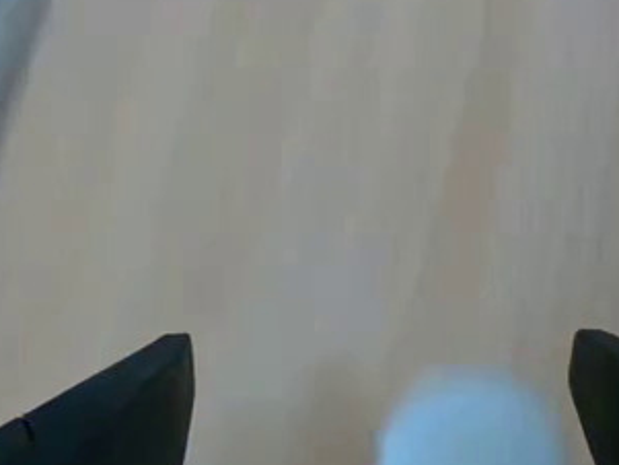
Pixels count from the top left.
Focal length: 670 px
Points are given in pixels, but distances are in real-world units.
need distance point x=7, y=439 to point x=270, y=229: 11.0 centimeters
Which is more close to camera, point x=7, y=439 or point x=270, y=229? point x=7, y=439
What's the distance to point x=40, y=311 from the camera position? 18.3 centimeters
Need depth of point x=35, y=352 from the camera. 18.1 centimeters
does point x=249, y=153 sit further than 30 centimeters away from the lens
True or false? false
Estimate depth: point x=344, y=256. 16.9 centimeters
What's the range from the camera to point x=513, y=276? 15.9 centimeters
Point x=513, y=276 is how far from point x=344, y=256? 4.2 centimeters
